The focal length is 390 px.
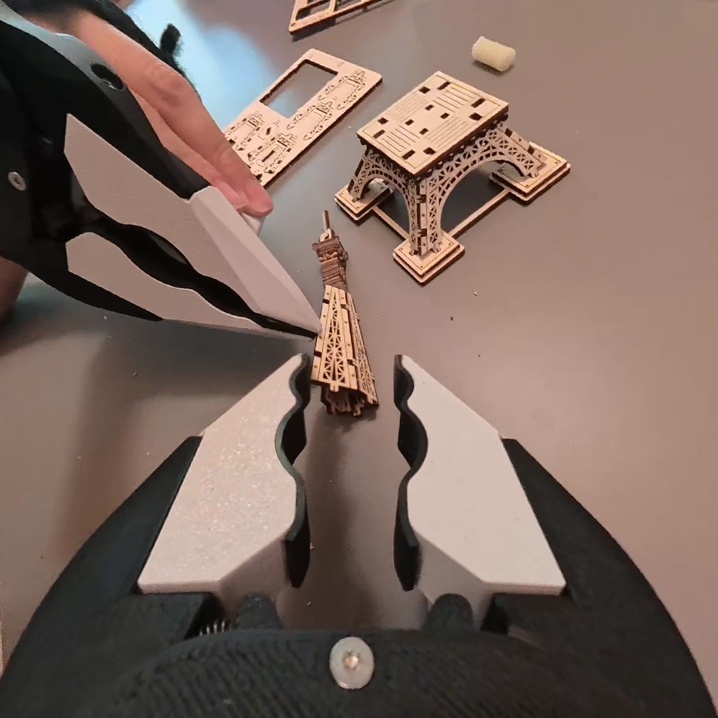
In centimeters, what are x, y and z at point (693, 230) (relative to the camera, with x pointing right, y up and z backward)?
(12.7, 4.7, -15.5)

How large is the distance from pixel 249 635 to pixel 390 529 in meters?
0.10

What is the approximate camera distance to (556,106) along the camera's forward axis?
20.8 cm

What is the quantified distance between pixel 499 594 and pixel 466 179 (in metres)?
0.20

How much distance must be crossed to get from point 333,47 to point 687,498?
0.36m

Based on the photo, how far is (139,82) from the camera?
0.15 metres

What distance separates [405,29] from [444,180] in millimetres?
185

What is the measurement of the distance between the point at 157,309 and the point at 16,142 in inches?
2.54

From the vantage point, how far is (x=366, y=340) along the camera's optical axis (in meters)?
0.18

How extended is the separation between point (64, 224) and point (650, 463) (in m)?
0.23

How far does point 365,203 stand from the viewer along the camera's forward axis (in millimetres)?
215

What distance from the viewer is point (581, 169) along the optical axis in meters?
0.18

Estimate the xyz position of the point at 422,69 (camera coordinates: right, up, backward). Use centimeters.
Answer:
(3.9, 17.7, -26.1)

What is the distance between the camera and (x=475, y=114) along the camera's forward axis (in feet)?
0.56

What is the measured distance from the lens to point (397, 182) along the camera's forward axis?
18.6cm

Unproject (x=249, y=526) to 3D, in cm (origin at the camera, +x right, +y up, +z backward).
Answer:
(-2.0, -3.1, -6.8)

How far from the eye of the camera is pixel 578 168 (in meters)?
0.19

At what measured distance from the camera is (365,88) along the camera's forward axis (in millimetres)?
269
